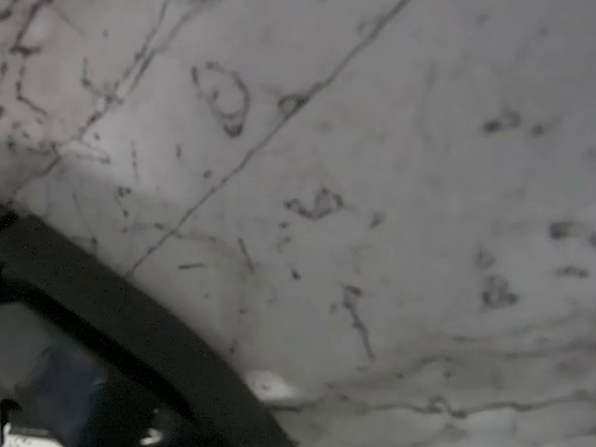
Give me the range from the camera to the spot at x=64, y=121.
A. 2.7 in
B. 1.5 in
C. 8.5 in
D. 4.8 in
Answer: A.
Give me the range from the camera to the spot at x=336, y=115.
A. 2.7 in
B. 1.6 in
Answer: A.
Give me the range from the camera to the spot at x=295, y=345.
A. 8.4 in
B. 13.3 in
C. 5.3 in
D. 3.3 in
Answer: D.
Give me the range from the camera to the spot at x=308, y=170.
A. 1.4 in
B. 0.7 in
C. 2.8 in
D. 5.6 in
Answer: C.
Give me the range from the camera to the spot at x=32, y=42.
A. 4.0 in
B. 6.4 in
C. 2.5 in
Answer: C.
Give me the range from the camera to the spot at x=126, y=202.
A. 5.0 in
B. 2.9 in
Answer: B.
